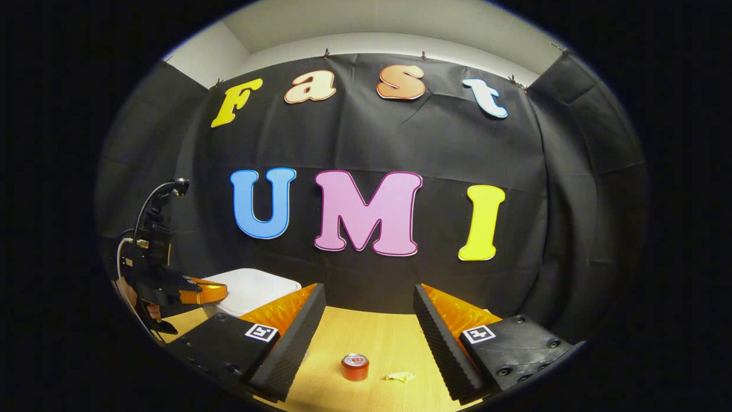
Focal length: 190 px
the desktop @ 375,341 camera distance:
46.7 centimetres
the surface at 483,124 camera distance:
57.8 centimetres
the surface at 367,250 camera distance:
60.8 centimetres
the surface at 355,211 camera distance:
59.7 centimetres
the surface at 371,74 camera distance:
62.3 centimetres
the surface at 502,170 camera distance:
56.3 centimetres
